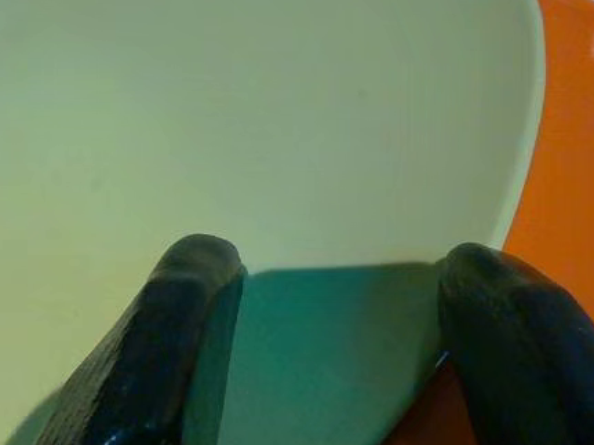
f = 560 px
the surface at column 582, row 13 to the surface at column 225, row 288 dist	10cm.
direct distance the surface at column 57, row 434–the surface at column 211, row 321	2cm.
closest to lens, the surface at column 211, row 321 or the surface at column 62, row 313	The surface at column 211, row 321.
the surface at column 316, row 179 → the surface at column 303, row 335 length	4cm.
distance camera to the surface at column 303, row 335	10cm.
